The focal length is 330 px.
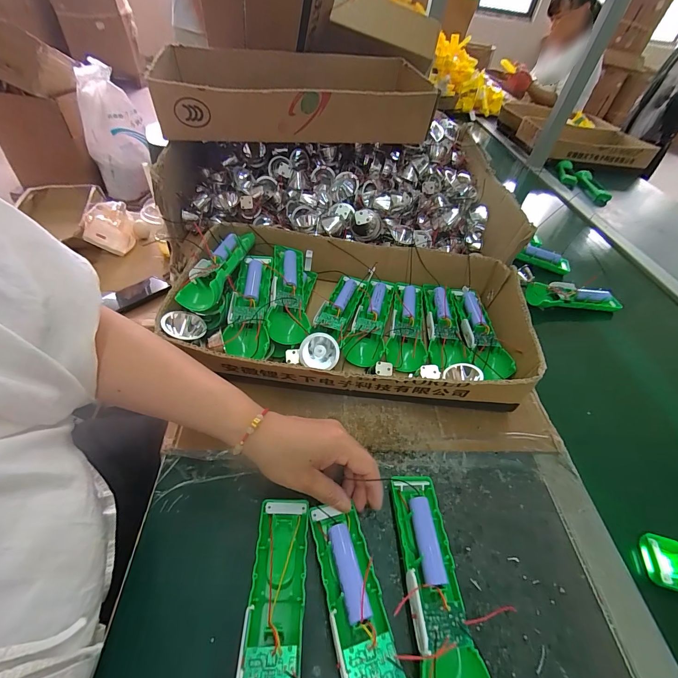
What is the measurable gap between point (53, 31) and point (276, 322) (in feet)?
7.366

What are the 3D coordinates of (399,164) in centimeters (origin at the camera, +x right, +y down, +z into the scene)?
(10.0, -28.5, 54.1)

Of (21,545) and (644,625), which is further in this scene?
(644,625)

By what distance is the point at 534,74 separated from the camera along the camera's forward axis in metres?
1.203

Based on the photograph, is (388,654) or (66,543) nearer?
(66,543)

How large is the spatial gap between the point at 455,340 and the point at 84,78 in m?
1.422

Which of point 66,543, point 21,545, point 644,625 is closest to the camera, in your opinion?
point 21,545

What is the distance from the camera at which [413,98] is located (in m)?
0.445

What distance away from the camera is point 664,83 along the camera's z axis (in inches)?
34.54

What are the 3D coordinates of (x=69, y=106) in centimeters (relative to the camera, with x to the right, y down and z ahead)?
(-94.6, -81.6, 115.8)

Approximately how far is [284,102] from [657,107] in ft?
3.694

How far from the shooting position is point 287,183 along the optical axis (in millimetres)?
533

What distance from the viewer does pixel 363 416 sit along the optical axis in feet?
1.222

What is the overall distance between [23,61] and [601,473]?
1.736 m

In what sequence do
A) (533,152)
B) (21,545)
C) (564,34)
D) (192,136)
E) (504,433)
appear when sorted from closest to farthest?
(21,545) → (504,433) → (192,136) → (533,152) → (564,34)

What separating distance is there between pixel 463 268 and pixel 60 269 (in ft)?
1.454

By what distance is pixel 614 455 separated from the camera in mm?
517

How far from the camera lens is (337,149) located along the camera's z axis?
53.1cm

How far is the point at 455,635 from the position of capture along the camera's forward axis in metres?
0.236

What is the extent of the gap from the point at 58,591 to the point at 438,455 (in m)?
0.310

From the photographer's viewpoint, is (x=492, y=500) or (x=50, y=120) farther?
(x=50, y=120)

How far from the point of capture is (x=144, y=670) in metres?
0.227

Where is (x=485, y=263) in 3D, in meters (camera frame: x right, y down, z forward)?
(0.204, -0.104, 0.458)
